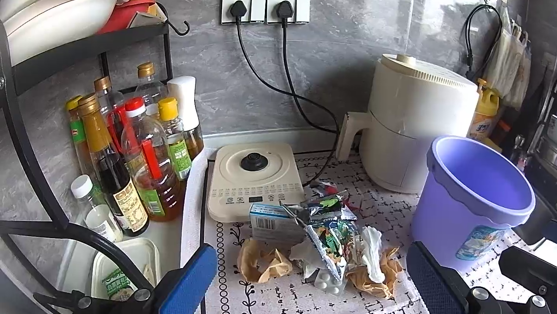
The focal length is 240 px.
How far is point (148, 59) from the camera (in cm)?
36.5
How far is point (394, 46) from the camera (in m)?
0.495
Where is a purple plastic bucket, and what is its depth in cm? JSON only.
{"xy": [476, 194], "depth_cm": 23.4}
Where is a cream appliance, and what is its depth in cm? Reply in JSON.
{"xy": [251, 173], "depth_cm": 45.8}
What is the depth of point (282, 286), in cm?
30.9
